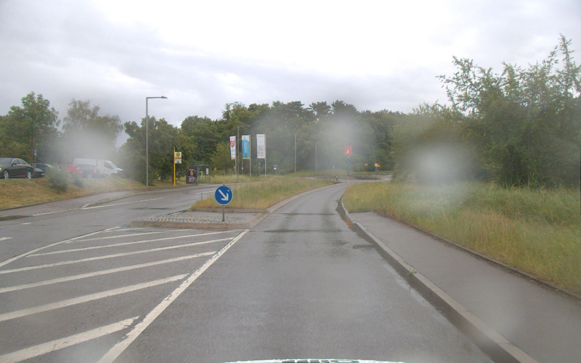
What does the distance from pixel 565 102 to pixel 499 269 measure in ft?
71.9

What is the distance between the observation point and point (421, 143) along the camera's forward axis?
1623 inches

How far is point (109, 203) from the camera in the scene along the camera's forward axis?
87.0 ft

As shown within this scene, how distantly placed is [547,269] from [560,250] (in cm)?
89

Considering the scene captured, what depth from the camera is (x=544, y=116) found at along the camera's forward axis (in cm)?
2437

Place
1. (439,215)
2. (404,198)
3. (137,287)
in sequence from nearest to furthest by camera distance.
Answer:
(137,287) < (439,215) < (404,198)

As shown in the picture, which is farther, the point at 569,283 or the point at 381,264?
the point at 381,264

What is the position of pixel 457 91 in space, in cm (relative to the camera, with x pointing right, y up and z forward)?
(900, 458, 2707)

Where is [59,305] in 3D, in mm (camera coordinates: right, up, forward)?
(-2722, -1402, 5651)

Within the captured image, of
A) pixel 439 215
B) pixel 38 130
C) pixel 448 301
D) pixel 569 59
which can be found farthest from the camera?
pixel 38 130

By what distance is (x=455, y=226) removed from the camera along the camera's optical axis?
11199 millimetres

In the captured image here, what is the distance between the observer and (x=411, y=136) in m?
39.1

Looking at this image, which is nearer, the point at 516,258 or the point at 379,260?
the point at 516,258

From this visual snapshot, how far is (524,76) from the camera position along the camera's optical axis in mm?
24329

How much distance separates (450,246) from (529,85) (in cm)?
1683

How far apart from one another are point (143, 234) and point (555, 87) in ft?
69.1

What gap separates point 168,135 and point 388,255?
141ft

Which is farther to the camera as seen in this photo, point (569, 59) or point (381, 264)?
point (569, 59)

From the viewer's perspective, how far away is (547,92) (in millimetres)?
24542

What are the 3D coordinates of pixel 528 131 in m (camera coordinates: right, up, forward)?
(11.77, 2.27, 24.66)

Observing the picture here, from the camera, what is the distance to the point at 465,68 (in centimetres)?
2637

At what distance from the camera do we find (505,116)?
82.6 feet

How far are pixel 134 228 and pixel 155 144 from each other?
34.9 metres
